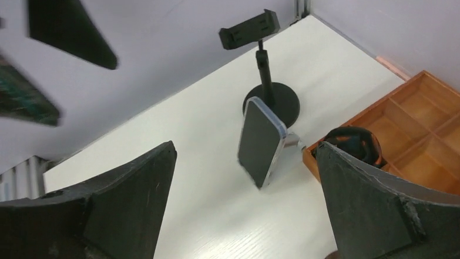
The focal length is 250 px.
If depth is the z coordinate along the optical axis, pointing away from the lens, is the depth of the phone higher than that of the black disc?
no
Which fits the blank to make this true, closer to or farther from: 'the phone is ___ the camera than the black disc'?
closer to
If the gripper and the black disc were listed in the camera's left-to-right order, would the black disc come first?
no
